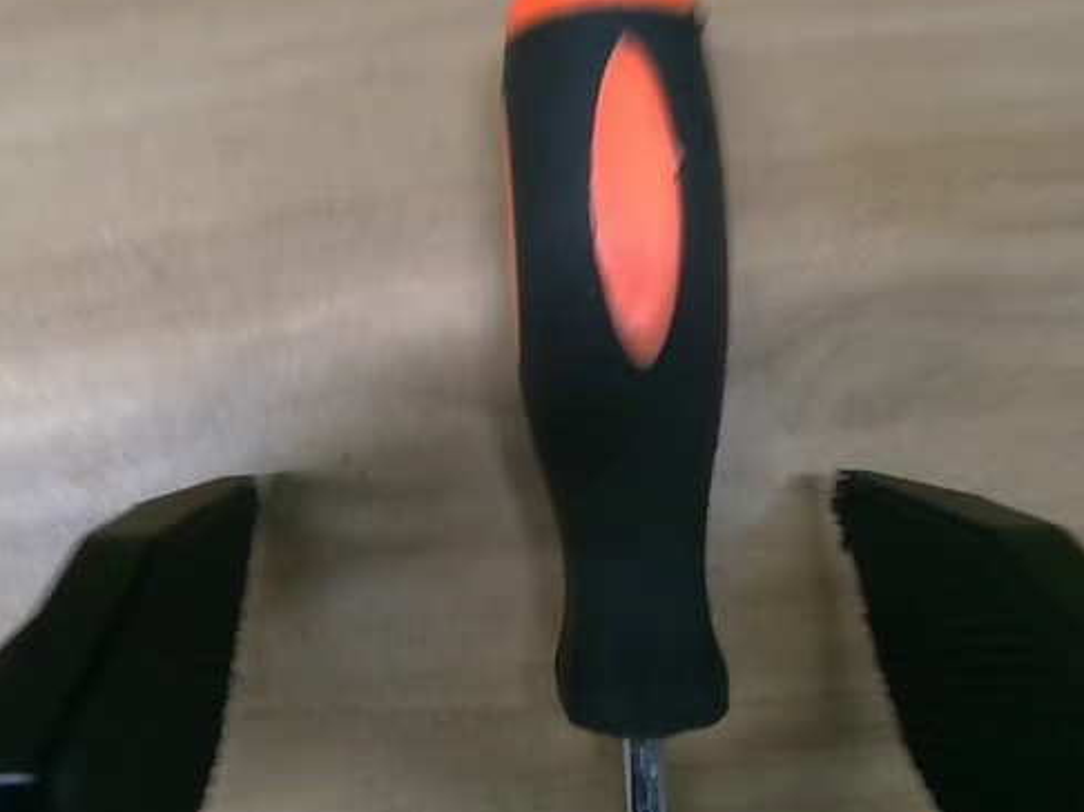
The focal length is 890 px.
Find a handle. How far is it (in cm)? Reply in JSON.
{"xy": [625, 329], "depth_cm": 9.2}
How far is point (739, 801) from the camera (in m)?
0.109
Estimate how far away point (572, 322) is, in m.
0.093
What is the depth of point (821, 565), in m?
0.111
